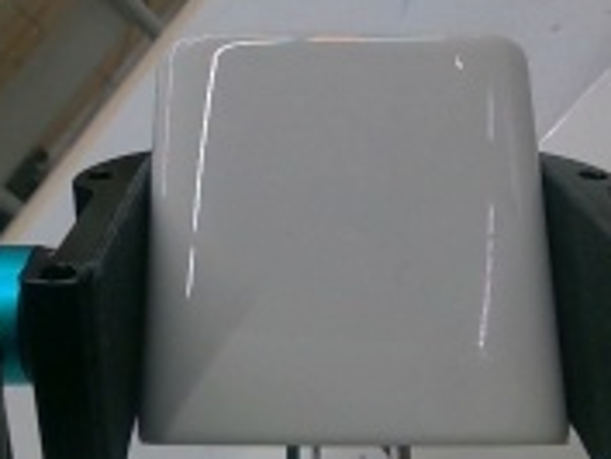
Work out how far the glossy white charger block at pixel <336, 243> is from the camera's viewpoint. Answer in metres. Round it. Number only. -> 0.08
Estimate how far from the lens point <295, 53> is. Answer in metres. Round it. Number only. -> 0.08
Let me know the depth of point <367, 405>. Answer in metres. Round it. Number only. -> 0.07
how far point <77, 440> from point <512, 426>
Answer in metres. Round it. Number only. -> 0.04
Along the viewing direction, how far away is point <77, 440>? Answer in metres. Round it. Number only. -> 0.07
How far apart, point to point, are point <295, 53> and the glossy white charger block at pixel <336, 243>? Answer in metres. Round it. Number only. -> 0.02
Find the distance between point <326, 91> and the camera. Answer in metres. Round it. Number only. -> 0.08
